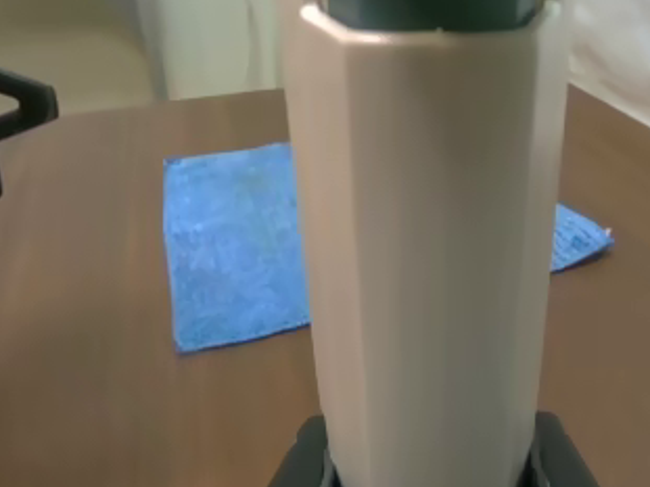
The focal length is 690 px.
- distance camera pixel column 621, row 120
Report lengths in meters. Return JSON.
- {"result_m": 0.703}
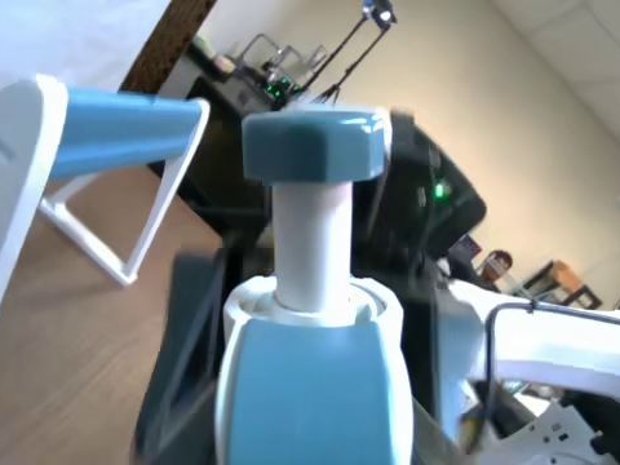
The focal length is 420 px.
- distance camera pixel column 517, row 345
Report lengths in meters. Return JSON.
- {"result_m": 0.318}
